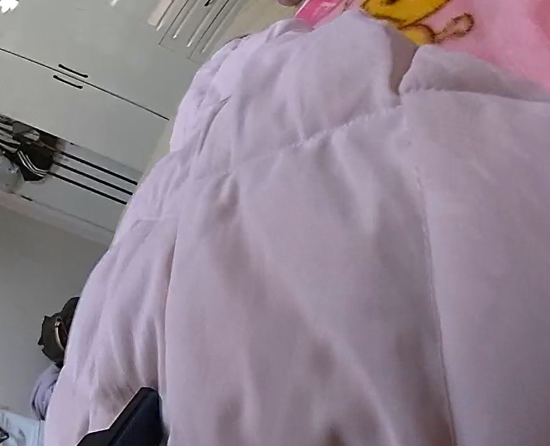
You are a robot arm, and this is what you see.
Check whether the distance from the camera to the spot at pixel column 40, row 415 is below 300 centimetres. Yes
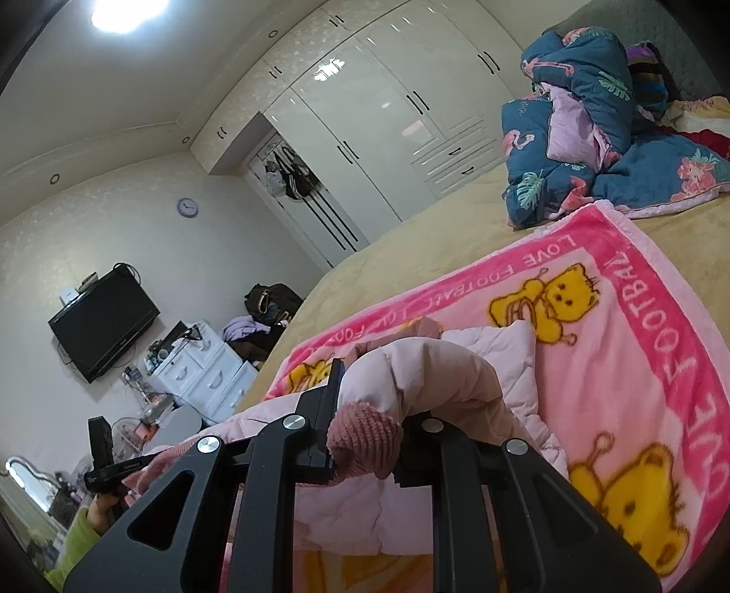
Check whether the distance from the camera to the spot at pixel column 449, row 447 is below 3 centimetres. No
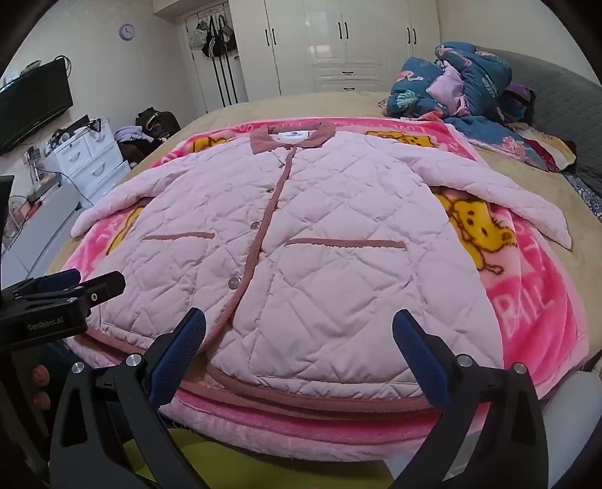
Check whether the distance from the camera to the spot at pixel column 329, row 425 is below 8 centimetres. No
